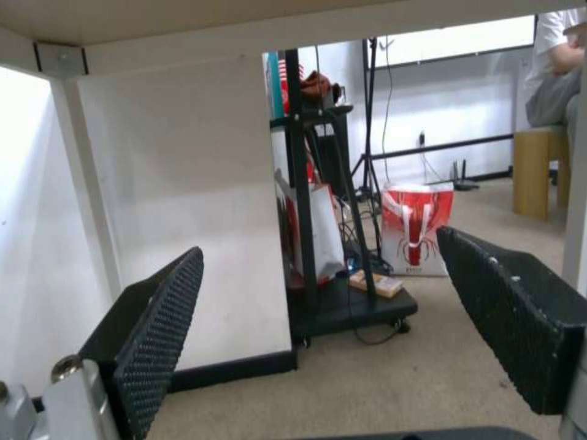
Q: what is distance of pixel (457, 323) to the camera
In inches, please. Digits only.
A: 38.8
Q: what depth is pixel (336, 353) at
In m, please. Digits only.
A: 0.931
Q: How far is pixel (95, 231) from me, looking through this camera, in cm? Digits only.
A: 71.7
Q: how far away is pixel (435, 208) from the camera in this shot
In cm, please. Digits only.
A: 125.0
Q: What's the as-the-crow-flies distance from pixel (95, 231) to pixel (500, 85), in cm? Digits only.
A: 348.7
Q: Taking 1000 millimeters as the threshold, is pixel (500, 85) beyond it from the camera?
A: Yes
